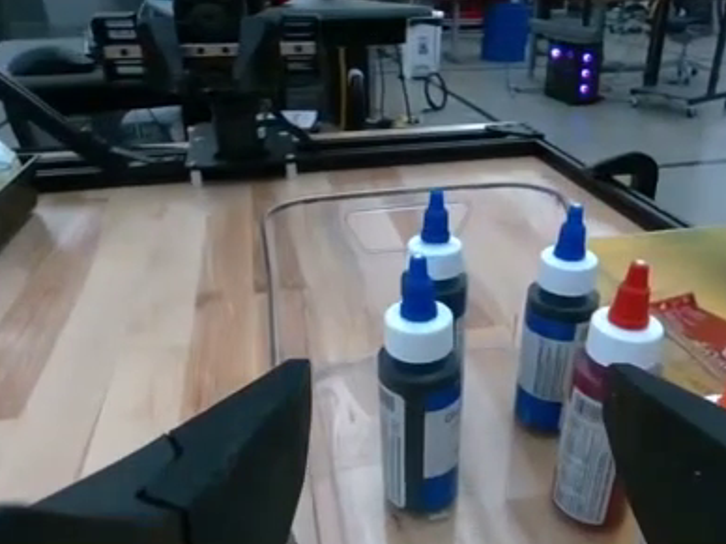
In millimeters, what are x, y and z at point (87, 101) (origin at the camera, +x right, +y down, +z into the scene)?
(-440, -273, 1007)

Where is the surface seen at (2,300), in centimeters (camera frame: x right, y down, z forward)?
(-27.2, 2.2, 47.7)

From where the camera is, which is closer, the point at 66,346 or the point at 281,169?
the point at 66,346

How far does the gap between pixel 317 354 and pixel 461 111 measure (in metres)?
4.47

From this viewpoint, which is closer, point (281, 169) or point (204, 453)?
point (204, 453)

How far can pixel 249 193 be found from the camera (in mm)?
682

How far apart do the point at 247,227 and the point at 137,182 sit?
19.8cm

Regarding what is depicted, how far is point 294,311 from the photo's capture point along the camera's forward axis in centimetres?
45.0

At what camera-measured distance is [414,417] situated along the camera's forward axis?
246 millimetres

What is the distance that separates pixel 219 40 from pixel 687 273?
1.348ft

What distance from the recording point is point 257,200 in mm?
657

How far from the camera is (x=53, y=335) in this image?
0.43 meters

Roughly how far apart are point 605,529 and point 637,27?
616.4 cm

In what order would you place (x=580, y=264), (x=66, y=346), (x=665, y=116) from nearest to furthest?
(x=580, y=264)
(x=66, y=346)
(x=665, y=116)

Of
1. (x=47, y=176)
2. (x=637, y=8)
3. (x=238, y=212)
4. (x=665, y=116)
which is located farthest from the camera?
(x=637, y=8)

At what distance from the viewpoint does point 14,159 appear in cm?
60.6

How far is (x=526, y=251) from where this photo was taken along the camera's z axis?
531 millimetres

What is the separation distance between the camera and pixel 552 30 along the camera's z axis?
4850mm

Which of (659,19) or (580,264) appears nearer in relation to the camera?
(580,264)

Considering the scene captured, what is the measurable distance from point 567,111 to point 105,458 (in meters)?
5.07

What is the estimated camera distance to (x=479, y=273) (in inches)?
19.42

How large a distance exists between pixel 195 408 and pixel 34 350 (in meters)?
0.14

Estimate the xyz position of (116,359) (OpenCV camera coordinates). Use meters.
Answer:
(-0.157, 0.057, 0.400)
